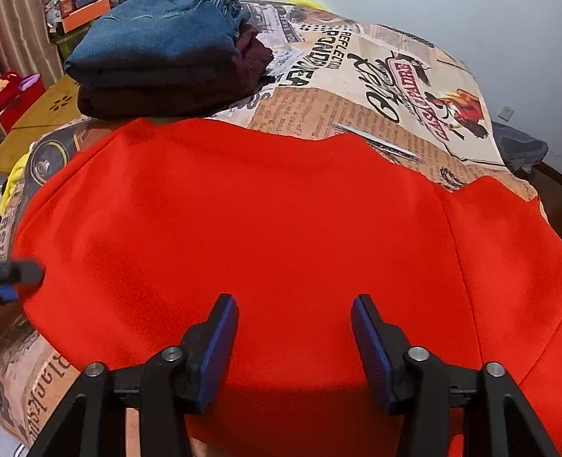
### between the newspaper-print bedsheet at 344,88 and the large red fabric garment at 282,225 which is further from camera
the newspaper-print bedsheet

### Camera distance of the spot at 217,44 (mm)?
255 millimetres

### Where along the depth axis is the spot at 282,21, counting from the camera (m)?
0.529 metres

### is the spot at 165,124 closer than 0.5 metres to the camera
yes

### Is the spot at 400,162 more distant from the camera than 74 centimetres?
no

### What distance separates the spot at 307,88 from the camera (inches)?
13.4 inches

